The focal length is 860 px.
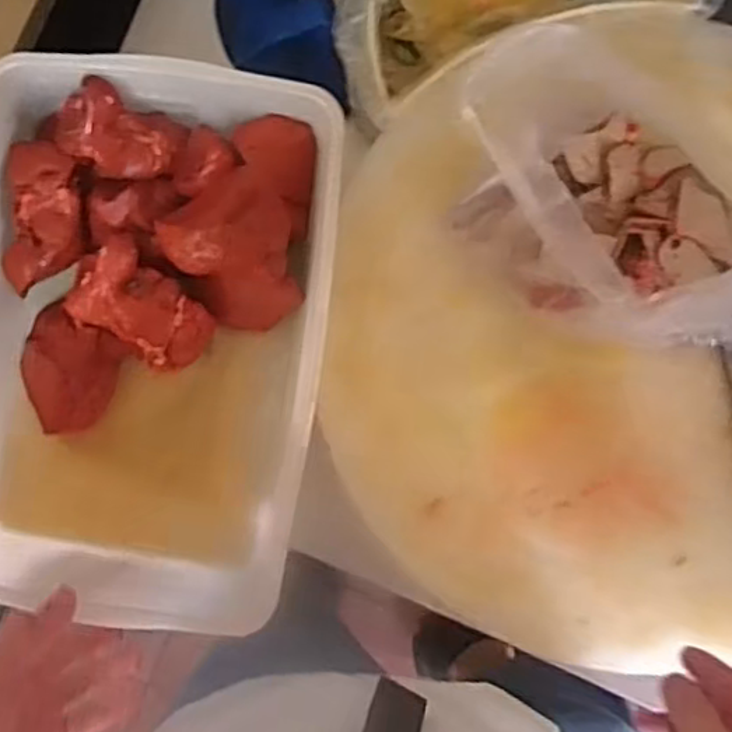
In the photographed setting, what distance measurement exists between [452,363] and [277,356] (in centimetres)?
14.6

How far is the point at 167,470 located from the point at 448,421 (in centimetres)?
22.8

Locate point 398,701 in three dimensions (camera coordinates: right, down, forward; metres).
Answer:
(0.017, 0.204, 0.545)

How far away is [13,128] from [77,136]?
0.170 feet

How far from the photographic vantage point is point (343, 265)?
0.631m

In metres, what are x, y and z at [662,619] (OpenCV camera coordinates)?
(0.207, 0.179, 0.660)

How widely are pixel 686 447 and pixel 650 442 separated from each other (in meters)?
0.027

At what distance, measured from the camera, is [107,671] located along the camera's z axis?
63.9 centimetres

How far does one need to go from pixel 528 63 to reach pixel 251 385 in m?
0.322

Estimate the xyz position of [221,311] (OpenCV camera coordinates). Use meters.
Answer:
(-0.119, -0.045, 0.693)

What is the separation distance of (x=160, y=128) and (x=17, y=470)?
29.1 centimetres

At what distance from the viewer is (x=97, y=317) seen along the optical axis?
0.635 metres

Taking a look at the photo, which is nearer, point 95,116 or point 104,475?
point 95,116

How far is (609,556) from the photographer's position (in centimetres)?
65.7

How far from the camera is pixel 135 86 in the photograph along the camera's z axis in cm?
61.2

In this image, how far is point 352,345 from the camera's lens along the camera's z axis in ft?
2.083

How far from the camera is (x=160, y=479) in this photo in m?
0.685

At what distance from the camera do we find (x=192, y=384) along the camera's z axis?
27.26 inches

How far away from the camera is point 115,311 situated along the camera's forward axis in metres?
0.632
